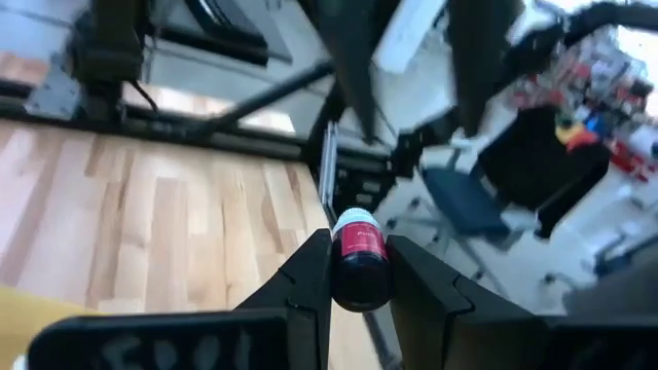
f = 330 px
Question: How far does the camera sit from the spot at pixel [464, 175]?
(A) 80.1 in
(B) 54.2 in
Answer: A

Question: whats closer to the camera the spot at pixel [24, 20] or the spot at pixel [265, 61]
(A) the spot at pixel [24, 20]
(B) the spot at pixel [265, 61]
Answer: B

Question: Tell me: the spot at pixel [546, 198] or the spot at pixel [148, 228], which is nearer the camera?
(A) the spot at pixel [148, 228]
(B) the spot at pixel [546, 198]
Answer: A

